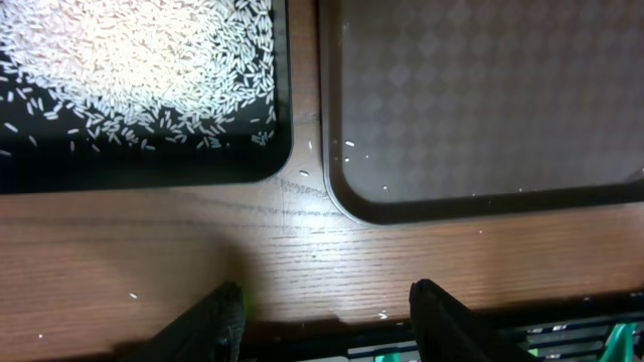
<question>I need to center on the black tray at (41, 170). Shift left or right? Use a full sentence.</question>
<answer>Relative to the end effector, the black tray at (41, 170) falls on the left.</answer>
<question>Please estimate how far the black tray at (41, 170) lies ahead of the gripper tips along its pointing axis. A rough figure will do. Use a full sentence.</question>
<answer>Along the gripper's pointing direction, the black tray at (41, 170) lies ahead of the fingertips by 11 centimeters.</answer>
